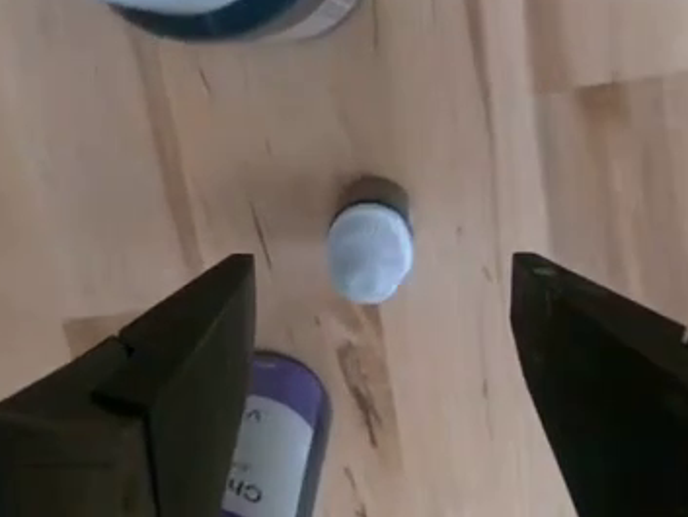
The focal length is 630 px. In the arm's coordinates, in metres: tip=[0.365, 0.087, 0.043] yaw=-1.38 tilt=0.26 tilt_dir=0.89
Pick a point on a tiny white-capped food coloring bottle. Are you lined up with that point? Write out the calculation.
Tiny white-capped food coloring bottle: pixel (369, 246)
Going straight down, the gripper lands at: (395, 257)
Error right in the picture ≈ -0.005 m
Error up in the picture ≈ 0.002 m
Picture right, in the arm's axes = (cos(yaw), sin(yaw)) = (cos(-1.38), sin(-1.38)) = (0.190, -0.982)
Picture up, in the arm's axes = (-sin(yaw), cos(yaw)) = (0.982, 0.190)
Move = error right × picture right + error up × picture up = -0.005 × (0.190, -0.982) + 0.002 × (0.982, 0.190) = (0.001, 0.005) m
New position = tip + move = (0.365, 0.087) + (0.001, 0.005) = (0.366, 0.092) m
Distance to move = √(0.001² + 0.005²) = 0.005 m
Lined up (within 0.02 m)? 0.005 < 0.02, so yes
